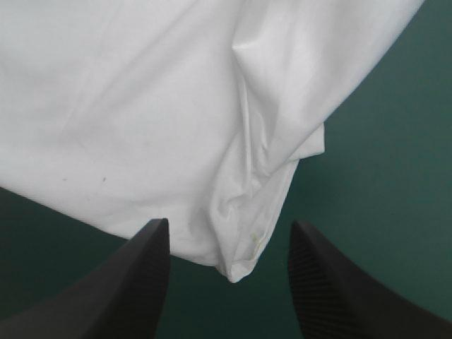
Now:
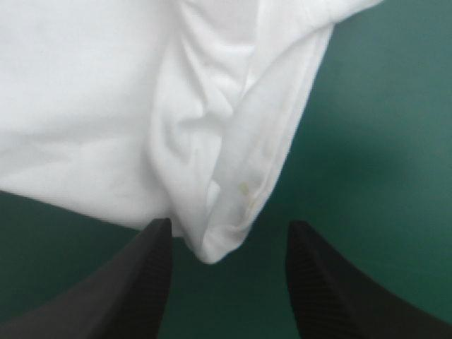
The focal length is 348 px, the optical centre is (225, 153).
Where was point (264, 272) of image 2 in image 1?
[265, 293]
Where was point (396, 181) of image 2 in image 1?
[340, 235]
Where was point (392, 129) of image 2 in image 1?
[336, 205]
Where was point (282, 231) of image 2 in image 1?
[276, 265]
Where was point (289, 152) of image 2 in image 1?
[280, 216]
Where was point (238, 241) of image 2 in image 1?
[250, 270]
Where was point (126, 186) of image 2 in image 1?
[184, 233]
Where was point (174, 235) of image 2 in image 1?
[210, 265]
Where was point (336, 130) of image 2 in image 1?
[306, 204]
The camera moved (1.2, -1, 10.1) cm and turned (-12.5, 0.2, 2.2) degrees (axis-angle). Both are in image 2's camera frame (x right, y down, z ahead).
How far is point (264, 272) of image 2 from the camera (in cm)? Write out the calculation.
Same point in image 1: (265, 293)
Lens distortion: small
Without the rotation = (265, 293) rotated by (12.5, -0.2, -2.2) degrees = (265, 209)
Disparity in y = 209 - 272 = -63 px
Pixels from centre = 209 - 153 = 56 px
Depth = (focal length * move down - pixels from centre * move ahead) / disparity = (348 * (-1) - 56 * 10.1) / (-63) = (-348 - 565.6) / (-63) = -913.6 / (-63) = 14.5 cm
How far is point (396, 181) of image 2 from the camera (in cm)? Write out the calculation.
Same point in image 1: (340, 235)
Lens distortion: small
Without the rotation = (340, 235) rotated by (12.5, -0.2, -2.2) degrees = (337, 153)
Disparity in x = 337 - 396 = -59 px
Pixels from centre = 337 - 225 = 112 px
Depth = (focal length * move right - pixels from centre * move ahead) / disparity = (348 * 1.2 - 112 * 10.1) / (-59) = (417.6 - 1131.2) / (-59) = -713.6 / (-59) = 12.1 cm
